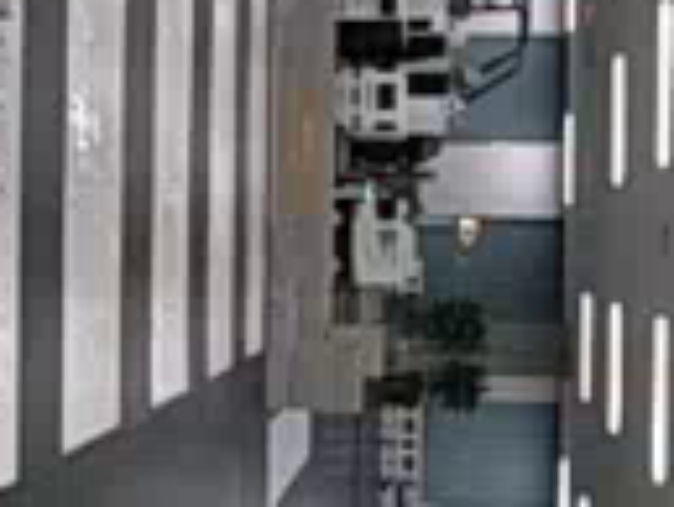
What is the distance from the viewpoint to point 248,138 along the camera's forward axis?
5868 millimetres

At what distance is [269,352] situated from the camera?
21.609 feet

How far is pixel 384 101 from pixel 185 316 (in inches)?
195.26

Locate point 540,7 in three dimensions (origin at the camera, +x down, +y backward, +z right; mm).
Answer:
(-2548, -11832, 2100)

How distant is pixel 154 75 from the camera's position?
398.3 centimetres

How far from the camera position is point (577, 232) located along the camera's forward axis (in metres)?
11.926

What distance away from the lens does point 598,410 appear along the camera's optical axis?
447.29 inches

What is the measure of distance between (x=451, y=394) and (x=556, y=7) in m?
4.259

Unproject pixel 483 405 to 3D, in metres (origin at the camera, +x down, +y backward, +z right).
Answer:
(1.648, -12.414, 1.578)

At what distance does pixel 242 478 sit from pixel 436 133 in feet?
15.976

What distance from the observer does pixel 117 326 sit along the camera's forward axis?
141.81 inches

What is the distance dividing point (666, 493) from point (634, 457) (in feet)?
3.503

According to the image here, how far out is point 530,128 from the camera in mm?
12142

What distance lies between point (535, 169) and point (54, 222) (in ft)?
31.209

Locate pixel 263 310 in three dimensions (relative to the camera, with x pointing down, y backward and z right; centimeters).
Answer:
(32.7, -646.3, -42.1)

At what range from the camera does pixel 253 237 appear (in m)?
6.028

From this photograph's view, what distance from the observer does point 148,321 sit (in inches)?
156.84
